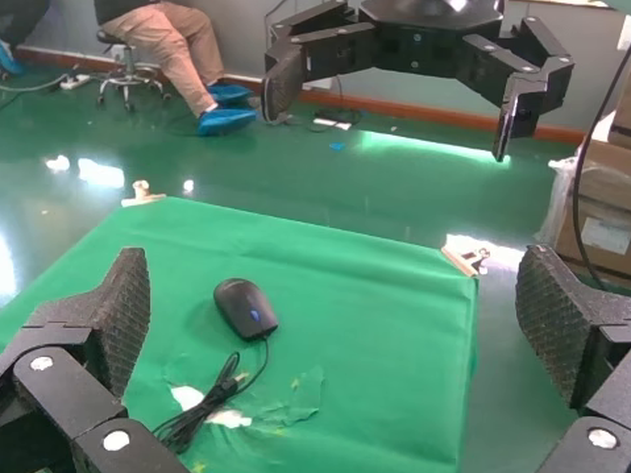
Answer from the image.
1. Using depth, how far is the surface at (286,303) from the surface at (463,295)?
roughly 0.24 m
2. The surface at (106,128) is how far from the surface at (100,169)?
roughly 0.51 m
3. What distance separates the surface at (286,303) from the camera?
roughly 0.77 m
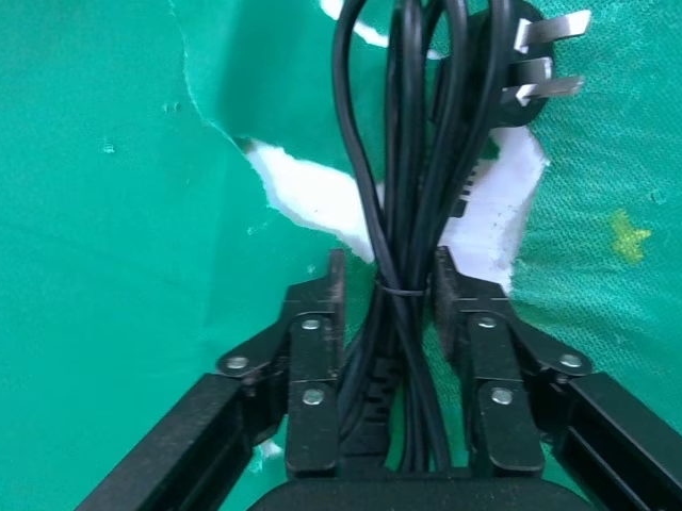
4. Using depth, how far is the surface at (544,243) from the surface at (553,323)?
roughly 0.03 m
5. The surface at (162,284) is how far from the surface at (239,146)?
roughly 0.07 m
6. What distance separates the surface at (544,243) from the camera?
roughly 0.15 m
